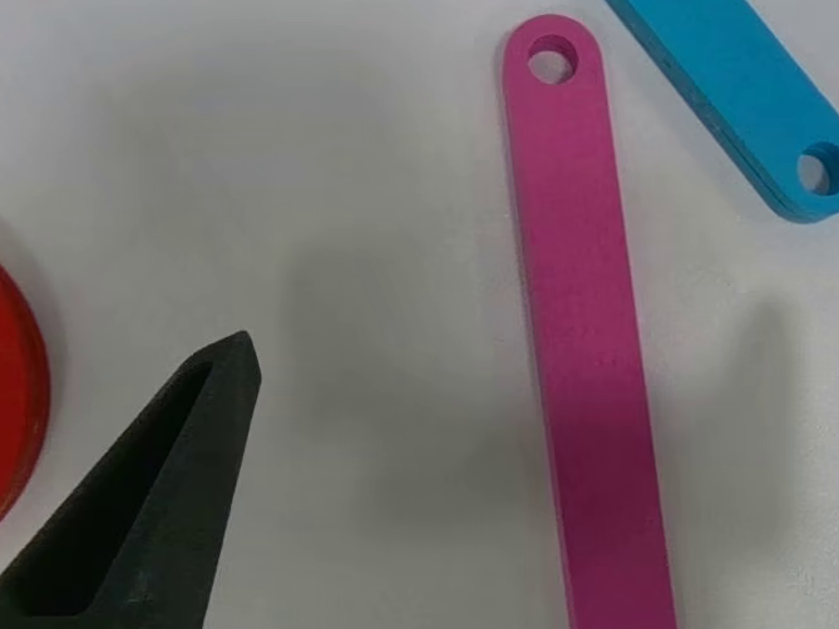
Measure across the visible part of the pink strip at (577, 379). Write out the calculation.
Physical size ≈ 1.8 cm
Edges: (541, 384), (643, 371)
Apparent size = √((643 − 541)² + (384 − 371)²) = 103 px
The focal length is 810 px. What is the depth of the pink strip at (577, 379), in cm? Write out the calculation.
Depth = focal length × physical size / apparent size = 810 × 1.8 / 103 = 14.2 cm
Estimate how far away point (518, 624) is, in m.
0.14
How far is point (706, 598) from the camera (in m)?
0.15
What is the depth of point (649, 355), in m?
0.15
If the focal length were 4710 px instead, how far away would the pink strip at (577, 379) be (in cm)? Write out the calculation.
Depth = focal length × physical size / apparent size = 4710 × 1.8 / 103 = 82.3 cm
